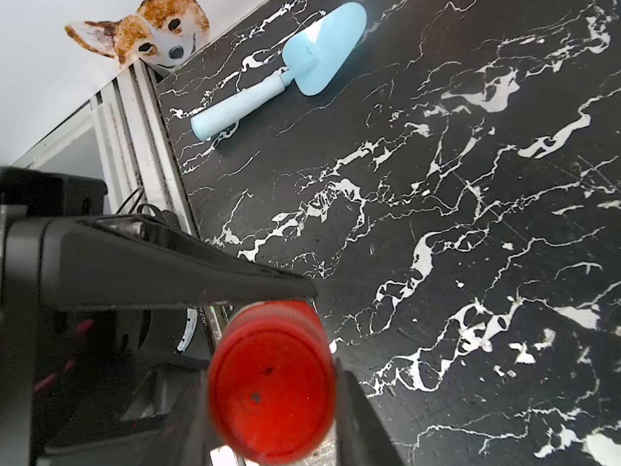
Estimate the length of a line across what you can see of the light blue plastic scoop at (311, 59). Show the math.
True size ≈ 16.3 cm
Endpoints: (230, 125), (366, 16)
Apparent size = √((366 - 230)² + (125 - 16)²) = 174 px
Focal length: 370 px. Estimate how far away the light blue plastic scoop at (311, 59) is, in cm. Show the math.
Distance from the camera = focal length × true size / apparent size = 370 × 16.3 / 174 = 34.7 cm
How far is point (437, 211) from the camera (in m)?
0.292
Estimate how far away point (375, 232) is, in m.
0.307
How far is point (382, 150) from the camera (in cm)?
32.3
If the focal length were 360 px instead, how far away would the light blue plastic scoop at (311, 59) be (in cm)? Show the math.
Distance from the camera = focal length × true size / apparent size = 360 × 16.3 / 174 = 33.7 cm
